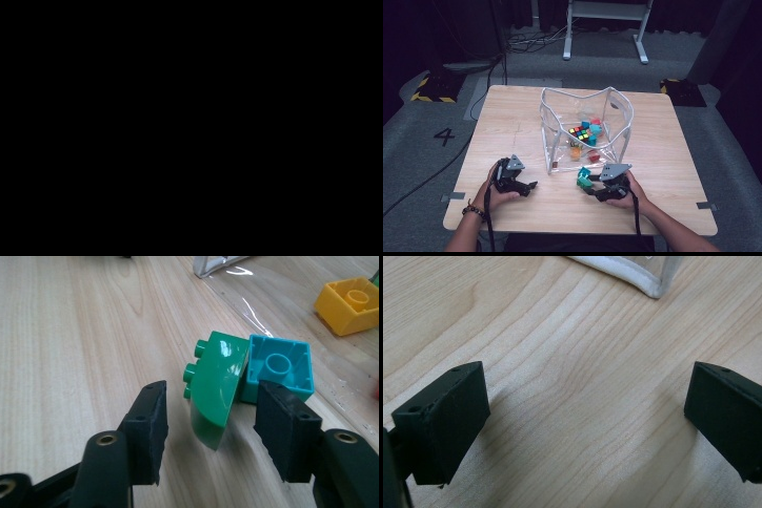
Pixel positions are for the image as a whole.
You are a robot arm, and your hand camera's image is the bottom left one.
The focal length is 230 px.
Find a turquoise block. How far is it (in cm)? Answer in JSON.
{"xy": [280, 364], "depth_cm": 11.9}
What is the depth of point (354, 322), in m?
0.142
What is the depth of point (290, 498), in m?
0.103
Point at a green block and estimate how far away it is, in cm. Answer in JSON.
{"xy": [215, 386], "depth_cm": 9.8}
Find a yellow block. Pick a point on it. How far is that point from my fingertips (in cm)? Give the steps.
Where the fingertips would meet: pixel (211, 395), depth ≈ 11.2 cm
Yellow block: pixel (355, 305), depth ≈ 14.3 cm
Forward = object depth - fingertip depth = 14.3 - 11.2 = 3.1 cm
Right of the fingertips ≈ 9.3 cm
Down from the fingertips ≈ -5.5 cm
Distance = √(forward² + right² + down²) = √(3.1² + 9.3² + (-5.5)²) = 11.2 cm
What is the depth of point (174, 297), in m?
0.175
